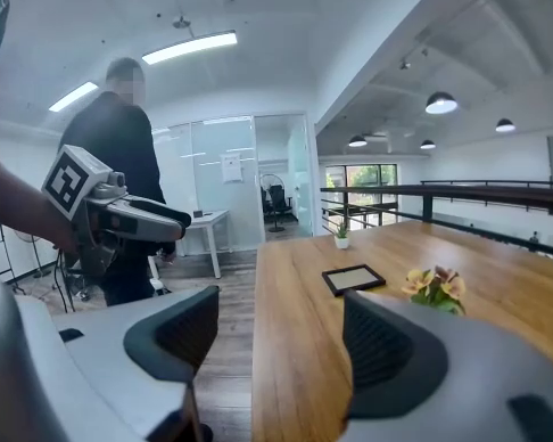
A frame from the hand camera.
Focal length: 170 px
The z-distance from the camera to point (237, 265) is 2.51 m.
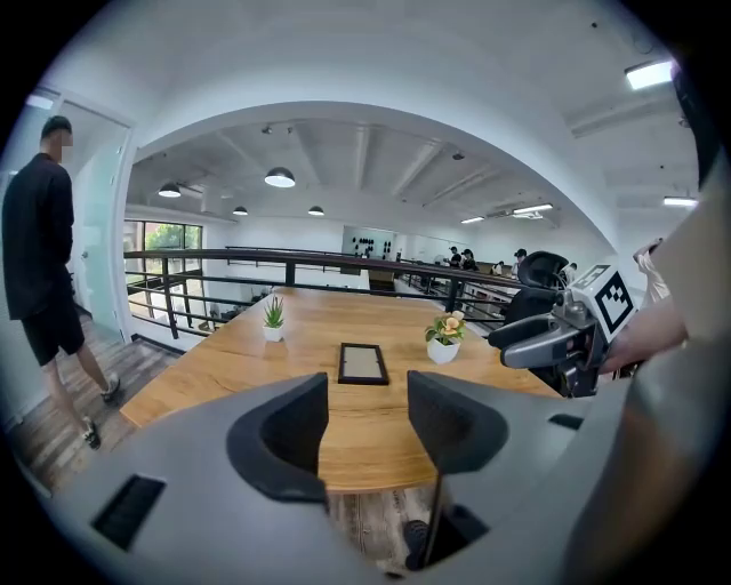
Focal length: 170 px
The z-distance from the camera to point (417, 367) is 0.43 m.
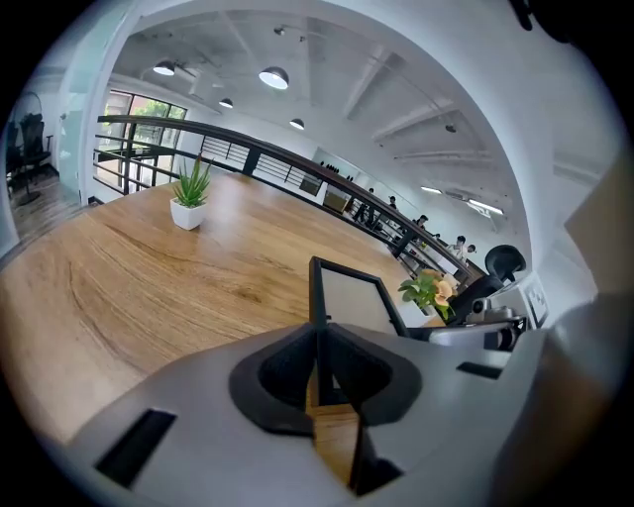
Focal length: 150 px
The z-distance from the camera to point (339, 128) is 4.26 m.
